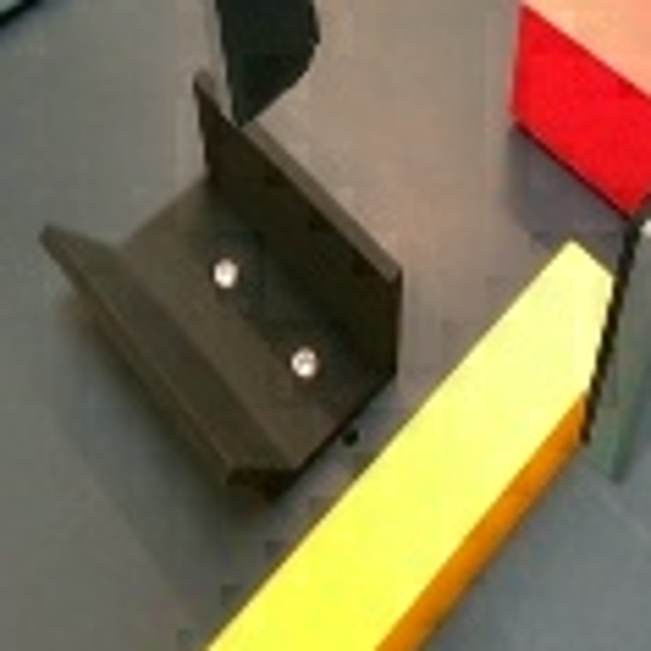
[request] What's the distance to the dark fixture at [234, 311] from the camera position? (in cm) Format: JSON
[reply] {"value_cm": 36.9}
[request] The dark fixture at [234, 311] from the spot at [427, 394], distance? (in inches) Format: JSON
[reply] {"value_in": 3.4}
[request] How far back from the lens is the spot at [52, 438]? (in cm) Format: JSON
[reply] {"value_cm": 35.2}
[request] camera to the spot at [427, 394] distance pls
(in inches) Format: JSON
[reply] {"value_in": 13.9}
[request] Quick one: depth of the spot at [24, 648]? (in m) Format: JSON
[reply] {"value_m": 0.311}
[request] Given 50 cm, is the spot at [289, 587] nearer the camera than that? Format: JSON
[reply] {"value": true}
